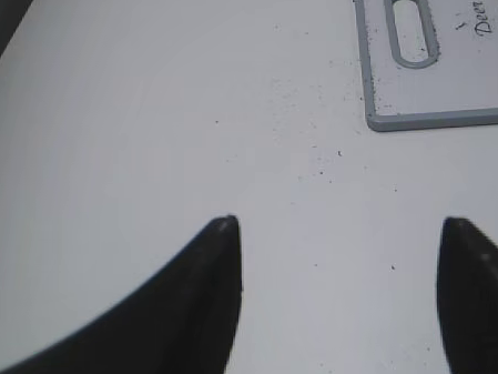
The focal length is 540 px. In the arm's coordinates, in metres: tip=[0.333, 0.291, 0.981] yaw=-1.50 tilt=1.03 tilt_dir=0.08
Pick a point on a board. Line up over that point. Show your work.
Board: at (415, 101)
Where the gripper would land: below the picture
Offset right in the picture ≈ 0.060 m
Offset up in the picture ≈ 0.226 m
Picture right, in the arm's axes = (cos(yaw), sin(yaw)) = (cos(-1.50), sin(-1.50)) = (0.071, -0.997)
Picture up, in the arm's axes = (-sin(yaw), cos(yaw)) = (0.997, 0.071)
Move = offset right · picture right + offset up · picture up = 0.060 · (0.071, -0.997) + 0.226 · (0.997, 0.071) = (0.230, -0.044) m
Goal = tip + move = (0.333, 0.291) + (0.230, -0.044) = (0.563, 0.247) m
Length of the move = √(0.230² + (-0.044)²) = 0.234 m
Lined up already (within 0.02 m)? 0.234 ≥ 0.02, so no
